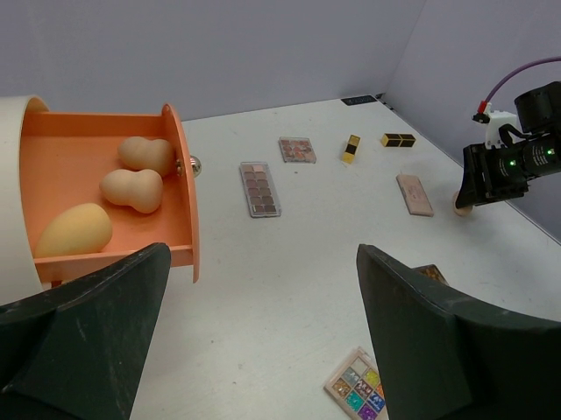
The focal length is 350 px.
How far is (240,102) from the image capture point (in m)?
0.755

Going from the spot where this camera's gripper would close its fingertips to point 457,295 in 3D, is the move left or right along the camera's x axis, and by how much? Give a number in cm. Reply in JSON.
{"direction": "right", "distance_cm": 5.4}

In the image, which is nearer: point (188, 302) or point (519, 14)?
point (188, 302)

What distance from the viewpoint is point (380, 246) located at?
57.5 cm

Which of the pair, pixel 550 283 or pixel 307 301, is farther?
pixel 550 283

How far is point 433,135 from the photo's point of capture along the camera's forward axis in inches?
35.18

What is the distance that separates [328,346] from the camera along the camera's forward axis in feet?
1.452

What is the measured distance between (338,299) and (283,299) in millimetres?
81

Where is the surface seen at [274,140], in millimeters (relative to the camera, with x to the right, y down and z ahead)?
(2, -153, 724)

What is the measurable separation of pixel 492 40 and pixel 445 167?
27.9cm

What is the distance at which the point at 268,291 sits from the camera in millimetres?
481

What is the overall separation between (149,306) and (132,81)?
0.584m

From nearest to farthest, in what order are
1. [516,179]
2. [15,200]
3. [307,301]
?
1. [15,200]
2. [307,301]
3. [516,179]

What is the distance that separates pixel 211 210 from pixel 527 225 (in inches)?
24.37

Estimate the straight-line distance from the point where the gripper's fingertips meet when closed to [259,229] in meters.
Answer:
0.405

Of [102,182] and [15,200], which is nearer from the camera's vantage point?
[15,200]

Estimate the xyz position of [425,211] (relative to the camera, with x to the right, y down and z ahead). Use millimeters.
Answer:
(285, -4, 643)

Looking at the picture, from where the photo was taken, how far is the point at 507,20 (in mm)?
691

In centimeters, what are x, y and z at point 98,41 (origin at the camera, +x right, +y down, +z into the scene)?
(-27.5, -27.0, 53.3)

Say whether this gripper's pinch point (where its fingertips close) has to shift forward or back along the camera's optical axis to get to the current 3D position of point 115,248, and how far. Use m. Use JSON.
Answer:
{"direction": "forward", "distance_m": 0.133}

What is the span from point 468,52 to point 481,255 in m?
0.477

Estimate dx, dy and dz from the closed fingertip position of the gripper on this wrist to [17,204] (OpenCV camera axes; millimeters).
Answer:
(-165, -23, 77)

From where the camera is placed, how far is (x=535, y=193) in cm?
72.1

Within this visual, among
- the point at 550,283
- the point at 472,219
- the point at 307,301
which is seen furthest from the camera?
the point at 472,219

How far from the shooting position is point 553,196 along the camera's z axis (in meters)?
0.695

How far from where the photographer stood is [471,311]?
75mm

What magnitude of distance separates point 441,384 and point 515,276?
2.079ft
